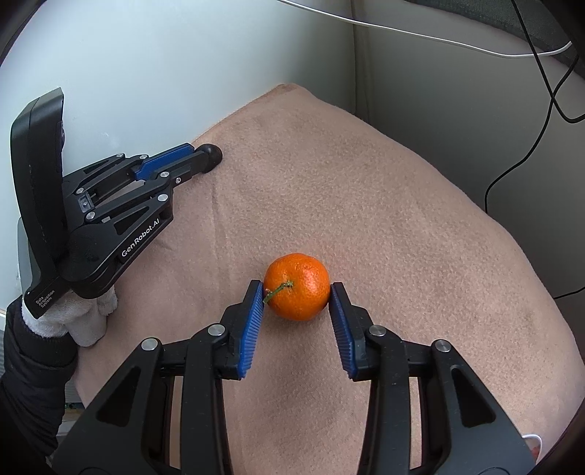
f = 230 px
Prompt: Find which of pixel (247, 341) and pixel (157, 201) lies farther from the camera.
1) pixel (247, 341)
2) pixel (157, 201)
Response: 2

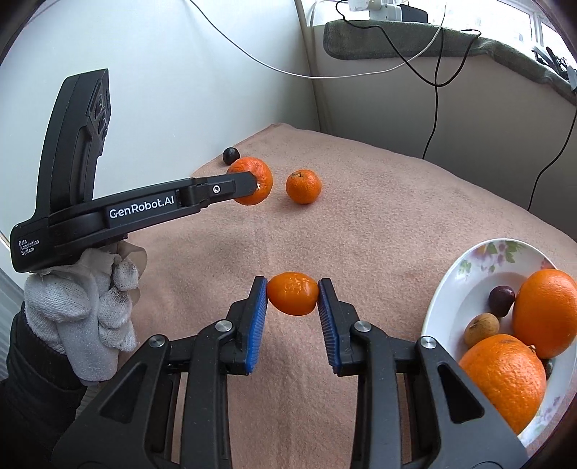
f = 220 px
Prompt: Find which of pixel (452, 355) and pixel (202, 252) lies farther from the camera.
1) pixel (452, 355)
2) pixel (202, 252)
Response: 2

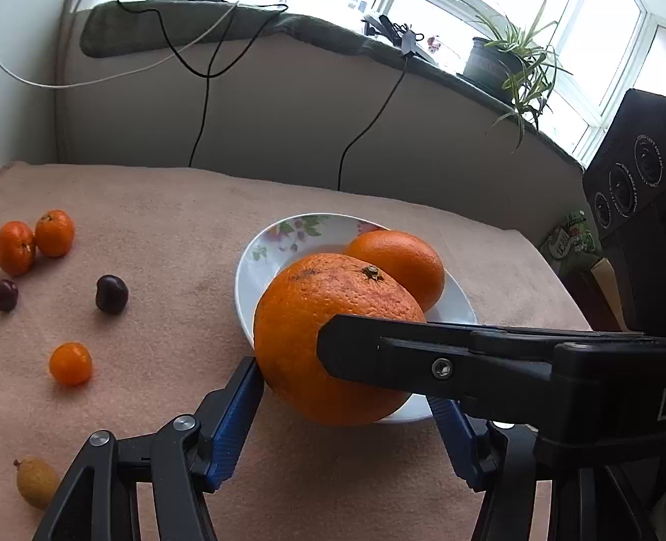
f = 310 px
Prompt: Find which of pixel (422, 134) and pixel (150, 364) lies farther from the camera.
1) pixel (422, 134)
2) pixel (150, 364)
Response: 1

